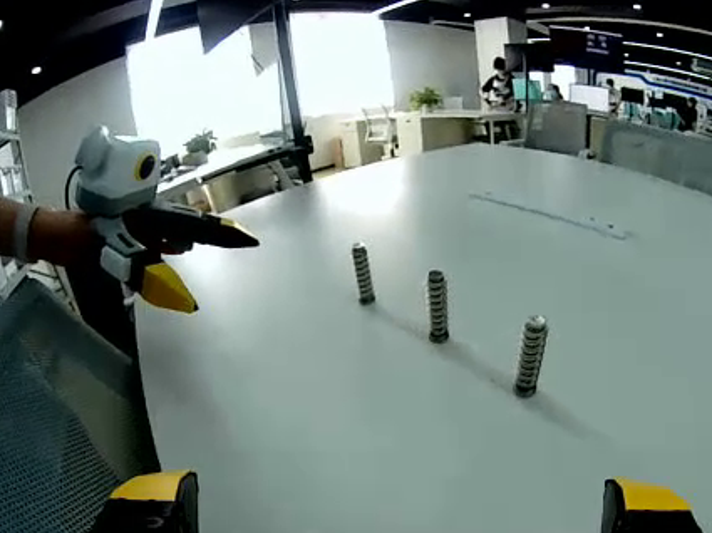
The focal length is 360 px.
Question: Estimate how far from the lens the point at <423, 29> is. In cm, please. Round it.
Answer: 456 cm

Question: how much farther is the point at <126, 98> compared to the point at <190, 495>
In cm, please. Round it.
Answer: 318 cm

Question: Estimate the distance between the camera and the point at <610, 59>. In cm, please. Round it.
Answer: 184 cm

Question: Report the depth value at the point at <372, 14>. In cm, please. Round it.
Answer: 420 cm

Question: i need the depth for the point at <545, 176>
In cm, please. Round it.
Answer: 71 cm

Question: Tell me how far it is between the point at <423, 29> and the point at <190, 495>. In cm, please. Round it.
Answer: 596 cm

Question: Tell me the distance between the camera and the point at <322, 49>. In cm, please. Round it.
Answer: 416 cm

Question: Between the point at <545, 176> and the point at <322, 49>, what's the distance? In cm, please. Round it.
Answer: 450 cm

